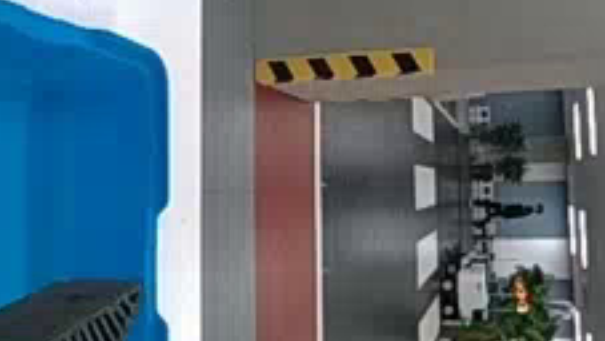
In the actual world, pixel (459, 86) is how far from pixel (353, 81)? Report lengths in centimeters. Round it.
56 centimeters
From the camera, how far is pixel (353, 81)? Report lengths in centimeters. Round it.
253 centimeters
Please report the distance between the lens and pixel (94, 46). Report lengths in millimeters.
385 millimeters
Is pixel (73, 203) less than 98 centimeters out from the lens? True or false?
True
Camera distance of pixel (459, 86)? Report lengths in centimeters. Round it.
271 centimeters
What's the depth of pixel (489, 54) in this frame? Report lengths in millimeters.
2213 millimeters
